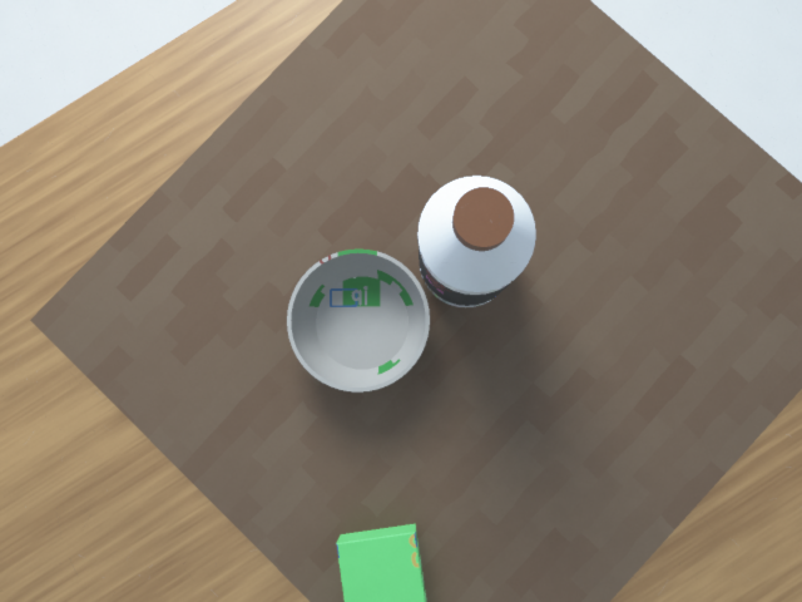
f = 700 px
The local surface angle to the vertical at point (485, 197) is 90°.
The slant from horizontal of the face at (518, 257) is 56°.
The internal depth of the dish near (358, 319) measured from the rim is 0.030 m.
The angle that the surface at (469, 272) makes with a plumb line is 34°.
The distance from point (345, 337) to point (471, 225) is 0.167 m.
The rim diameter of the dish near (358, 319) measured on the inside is 0.087 m.
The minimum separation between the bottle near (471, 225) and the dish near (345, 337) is 0.005 m.
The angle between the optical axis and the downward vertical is 6°.
